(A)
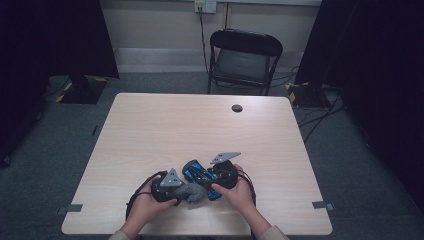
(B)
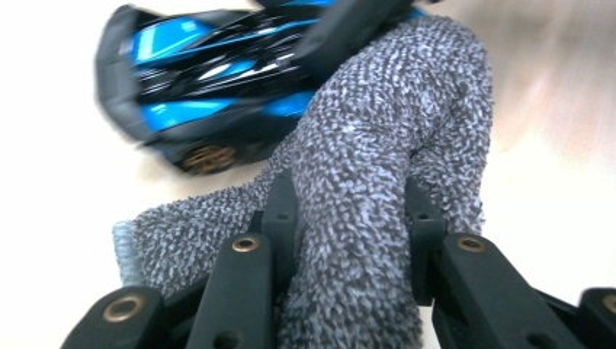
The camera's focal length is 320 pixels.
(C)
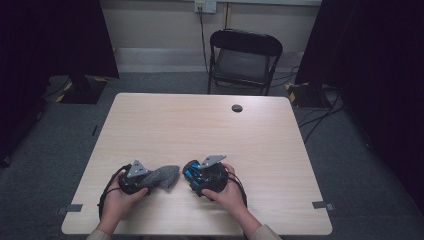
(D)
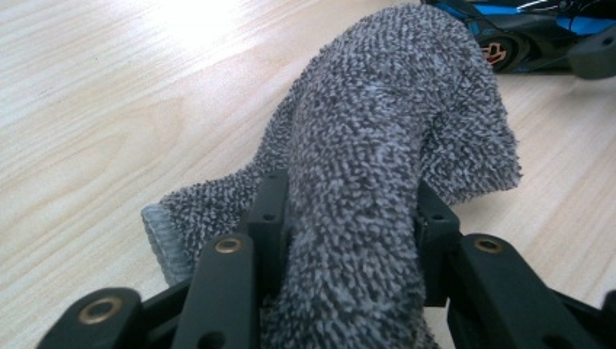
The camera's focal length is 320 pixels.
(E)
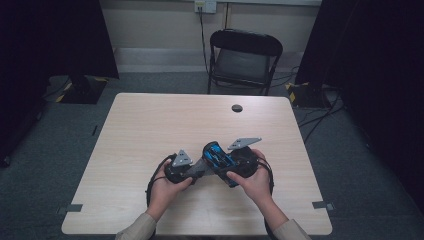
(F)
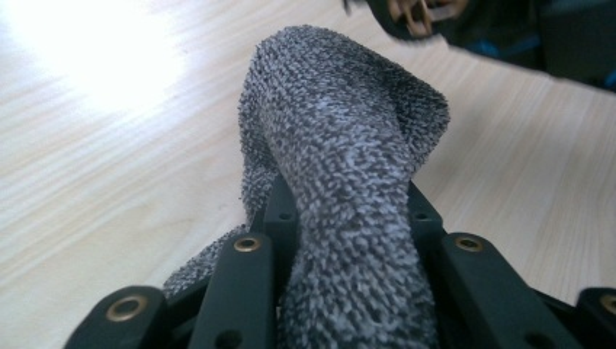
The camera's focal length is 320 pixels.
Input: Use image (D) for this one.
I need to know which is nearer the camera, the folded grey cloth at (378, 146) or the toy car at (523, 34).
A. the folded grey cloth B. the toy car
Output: A.
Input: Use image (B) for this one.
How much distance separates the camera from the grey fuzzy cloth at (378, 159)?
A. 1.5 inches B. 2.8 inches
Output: B.
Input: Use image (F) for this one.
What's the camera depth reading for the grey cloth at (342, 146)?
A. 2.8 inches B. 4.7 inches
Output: A.
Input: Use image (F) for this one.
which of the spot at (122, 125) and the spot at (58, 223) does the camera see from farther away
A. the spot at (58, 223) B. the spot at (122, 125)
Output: B.
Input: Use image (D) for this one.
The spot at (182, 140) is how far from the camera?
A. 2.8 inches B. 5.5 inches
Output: B.
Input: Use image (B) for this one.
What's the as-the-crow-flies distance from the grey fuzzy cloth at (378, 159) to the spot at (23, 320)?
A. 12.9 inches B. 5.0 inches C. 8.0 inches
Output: B.
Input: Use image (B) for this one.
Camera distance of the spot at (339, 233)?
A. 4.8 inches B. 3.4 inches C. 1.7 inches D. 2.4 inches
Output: D.
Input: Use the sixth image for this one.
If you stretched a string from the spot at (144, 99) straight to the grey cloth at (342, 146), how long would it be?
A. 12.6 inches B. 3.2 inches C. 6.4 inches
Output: C.
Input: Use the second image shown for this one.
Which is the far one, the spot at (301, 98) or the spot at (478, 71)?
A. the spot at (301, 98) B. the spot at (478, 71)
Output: A.
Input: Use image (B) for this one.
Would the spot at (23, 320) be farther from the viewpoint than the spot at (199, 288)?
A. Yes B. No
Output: A.
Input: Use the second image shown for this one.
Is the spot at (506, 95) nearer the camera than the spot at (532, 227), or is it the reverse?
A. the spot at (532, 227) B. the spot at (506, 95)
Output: A.
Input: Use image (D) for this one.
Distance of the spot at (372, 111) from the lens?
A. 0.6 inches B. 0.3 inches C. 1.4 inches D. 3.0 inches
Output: D.
